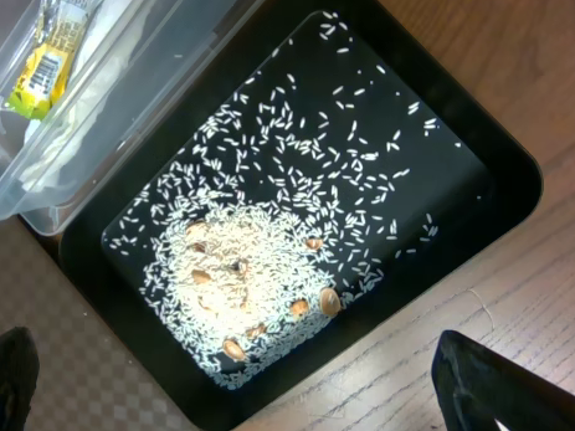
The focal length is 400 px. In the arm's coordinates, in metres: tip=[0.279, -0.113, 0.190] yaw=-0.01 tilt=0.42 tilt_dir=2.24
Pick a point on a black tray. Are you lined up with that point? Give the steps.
Black tray: pixel (504, 183)
Spot straight below the gripper: (306, 239)
Offset right in the image ~ 0.119 m
Offset up in the image ~ 0.041 m
Image right, in the arm's axes = (cos(yaw), sin(yaw)) = (cos(-0.01), sin(-0.01)) = (1.000, -0.010)
Image up, in the arm's axes = (-sin(yaw), cos(yaw)) = (0.010, 1.000)
Move = offset right * image right + offset up * image up = 0.119 * (1.000, -0.010) + 0.041 * (0.010, 1.000) = (0.119, 0.040) m
Goal = tip + move = (0.279, -0.113) + (0.119, 0.040) = (0.398, -0.073) m
Distance to move = sqrt(0.119**2 + 0.040**2) = 0.126 m
Lined up (within 0.02 m)? 0.126 >= 0.02, so no
